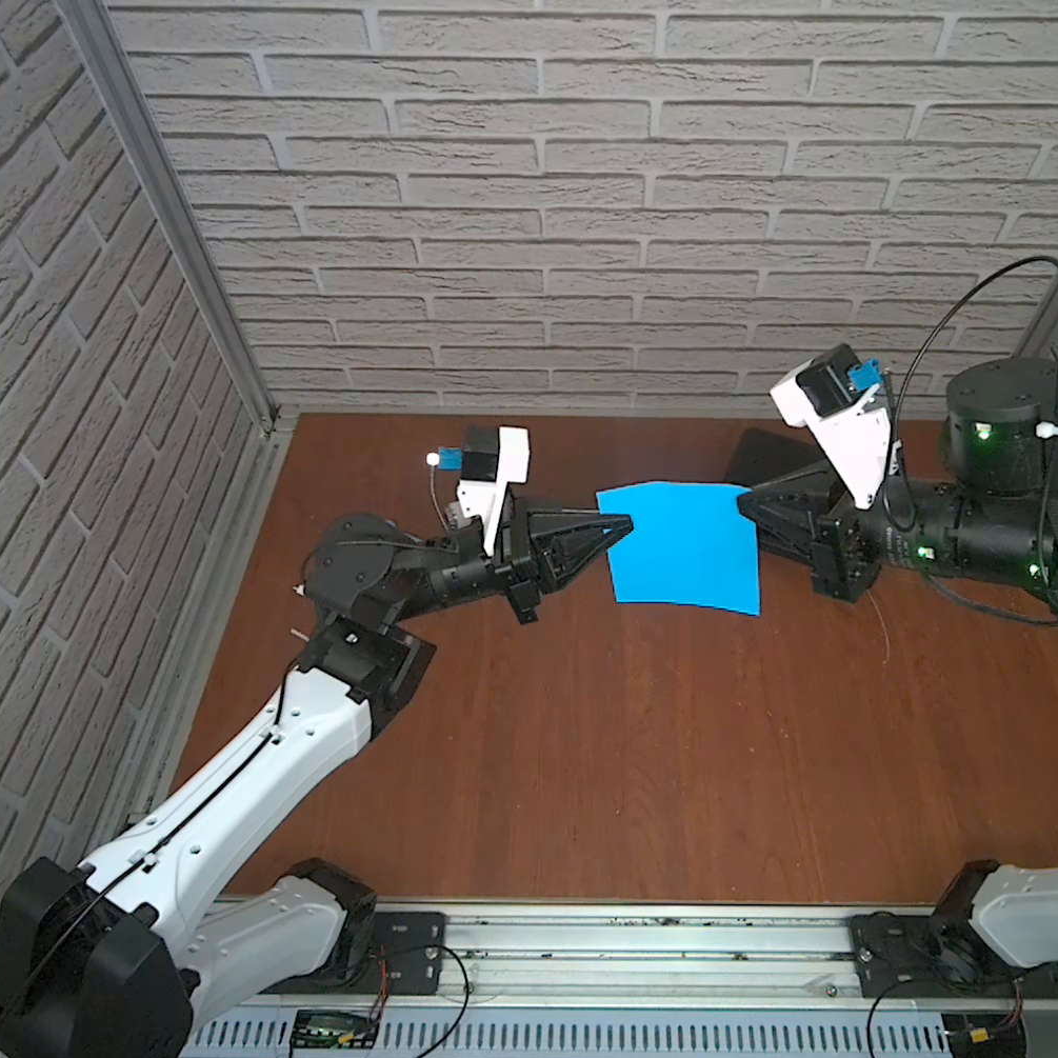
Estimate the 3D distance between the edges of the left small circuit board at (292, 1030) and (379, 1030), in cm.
8.9
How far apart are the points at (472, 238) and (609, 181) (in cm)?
19.9
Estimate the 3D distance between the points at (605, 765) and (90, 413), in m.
0.694
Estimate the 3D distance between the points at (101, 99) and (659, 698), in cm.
94.2
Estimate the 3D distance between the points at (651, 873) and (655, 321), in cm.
73.3
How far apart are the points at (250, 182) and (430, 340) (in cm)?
31.3
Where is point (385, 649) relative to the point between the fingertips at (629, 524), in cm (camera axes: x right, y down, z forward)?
-18.3, 9.3, -1.4
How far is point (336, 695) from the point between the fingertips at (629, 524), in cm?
24.4
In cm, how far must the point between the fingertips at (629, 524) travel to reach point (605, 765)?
41.2
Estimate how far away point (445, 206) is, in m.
0.993
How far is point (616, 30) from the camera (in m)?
0.829
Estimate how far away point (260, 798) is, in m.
0.469
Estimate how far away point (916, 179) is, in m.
0.966
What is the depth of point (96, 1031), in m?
0.387
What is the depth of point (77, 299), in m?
0.809
